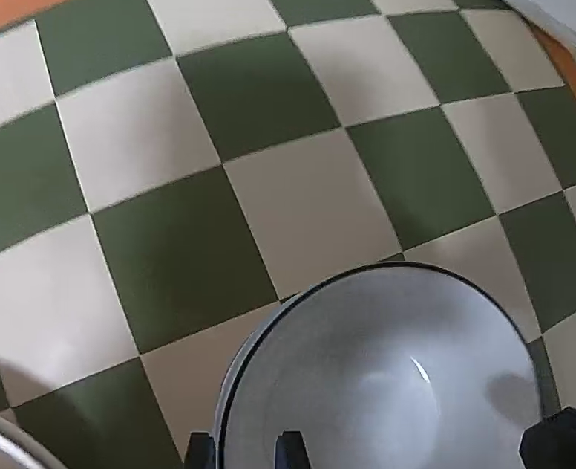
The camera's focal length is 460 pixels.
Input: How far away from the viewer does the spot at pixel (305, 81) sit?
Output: Around 26.5 cm
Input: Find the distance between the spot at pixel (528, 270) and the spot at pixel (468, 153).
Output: Around 8.2 cm
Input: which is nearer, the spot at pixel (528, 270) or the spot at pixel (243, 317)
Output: The spot at pixel (243, 317)
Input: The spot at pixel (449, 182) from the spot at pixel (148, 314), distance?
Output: Around 18.7 cm
